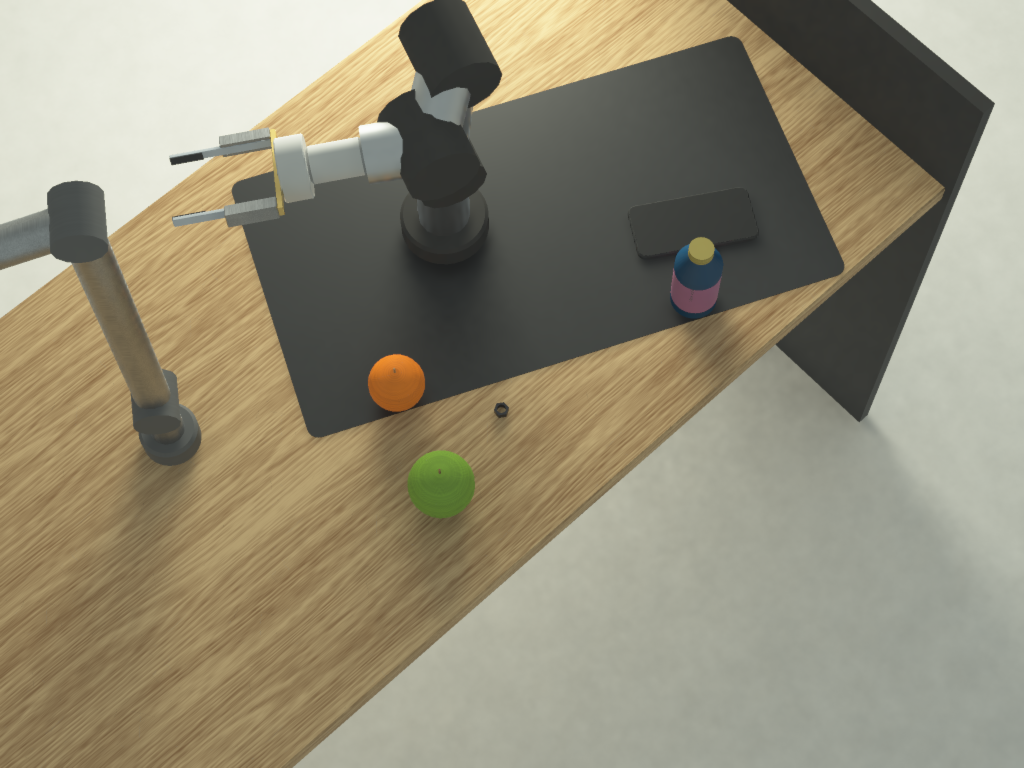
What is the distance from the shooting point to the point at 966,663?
2.907 meters

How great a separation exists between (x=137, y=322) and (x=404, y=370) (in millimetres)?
379

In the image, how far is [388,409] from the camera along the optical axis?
2.246 metres

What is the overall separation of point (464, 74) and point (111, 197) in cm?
141.1

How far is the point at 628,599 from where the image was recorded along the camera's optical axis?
295.5 cm

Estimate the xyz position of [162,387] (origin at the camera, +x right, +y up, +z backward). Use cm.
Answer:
(-38.9, -0.4, -210.2)

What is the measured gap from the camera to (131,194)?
3.261 metres

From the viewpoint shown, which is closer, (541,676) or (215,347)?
(215,347)

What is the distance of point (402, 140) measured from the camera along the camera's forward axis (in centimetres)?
201.4

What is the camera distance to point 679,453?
3.053 m

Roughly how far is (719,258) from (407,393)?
40.3 centimetres

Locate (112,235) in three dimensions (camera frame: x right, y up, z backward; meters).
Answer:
(-0.502, 0.187, -2.377)

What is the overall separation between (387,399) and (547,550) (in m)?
0.825

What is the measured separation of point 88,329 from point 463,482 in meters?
0.522

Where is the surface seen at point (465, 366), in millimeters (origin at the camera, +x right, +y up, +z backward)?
(-56, 21, -2297)

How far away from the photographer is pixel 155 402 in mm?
2115

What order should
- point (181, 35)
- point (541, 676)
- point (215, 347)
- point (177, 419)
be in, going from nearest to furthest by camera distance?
point (177, 419) < point (215, 347) < point (541, 676) < point (181, 35)

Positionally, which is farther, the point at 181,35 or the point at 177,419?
the point at 181,35

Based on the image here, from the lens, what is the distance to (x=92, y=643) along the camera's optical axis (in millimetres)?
2163

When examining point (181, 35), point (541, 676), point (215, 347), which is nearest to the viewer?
point (215, 347)

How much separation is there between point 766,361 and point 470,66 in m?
1.253

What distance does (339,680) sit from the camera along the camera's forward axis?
214.2cm
